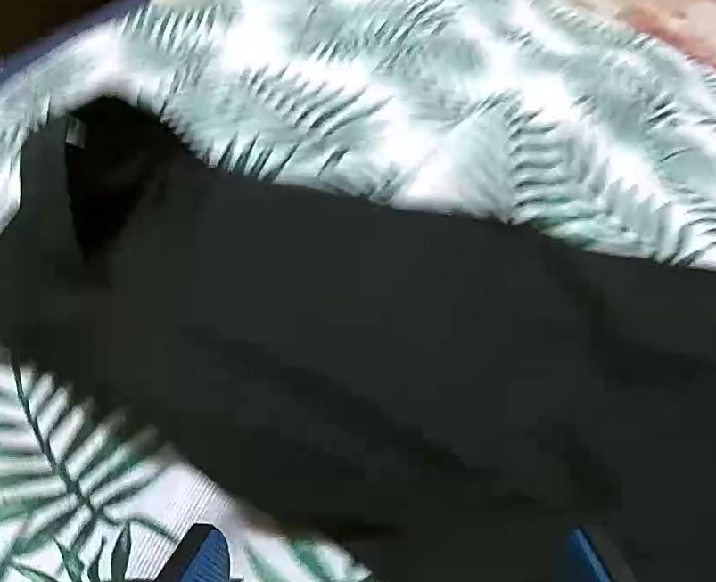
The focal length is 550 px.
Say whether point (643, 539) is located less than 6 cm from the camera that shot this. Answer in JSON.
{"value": false}
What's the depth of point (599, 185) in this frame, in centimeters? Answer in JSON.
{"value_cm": 25.0}
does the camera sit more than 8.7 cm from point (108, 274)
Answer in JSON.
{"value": true}
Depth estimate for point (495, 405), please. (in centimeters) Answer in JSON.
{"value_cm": 14.9}
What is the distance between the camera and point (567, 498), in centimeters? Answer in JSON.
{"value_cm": 13.2}
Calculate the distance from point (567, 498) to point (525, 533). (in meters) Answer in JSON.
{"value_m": 0.017}
